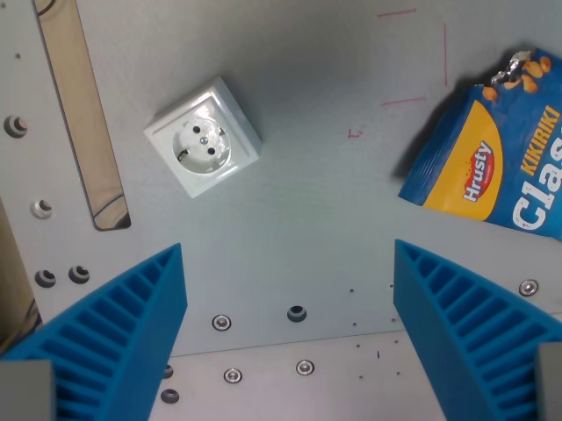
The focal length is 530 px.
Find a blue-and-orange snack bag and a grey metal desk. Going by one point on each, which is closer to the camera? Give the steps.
Blue-and-orange snack bag: at (500, 158), depth ≈ 40.9 cm
Grey metal desk: at (325, 228), depth ≈ 46.5 cm
Comparison: 40.9 < 46.5
Closer: blue-and-orange snack bag
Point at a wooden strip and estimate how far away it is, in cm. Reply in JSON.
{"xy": [83, 114], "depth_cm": 42.0}
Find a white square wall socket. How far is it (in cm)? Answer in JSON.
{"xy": [203, 138], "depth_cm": 39.3}
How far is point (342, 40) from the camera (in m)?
0.40
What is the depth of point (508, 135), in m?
0.40
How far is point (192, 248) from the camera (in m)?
0.47
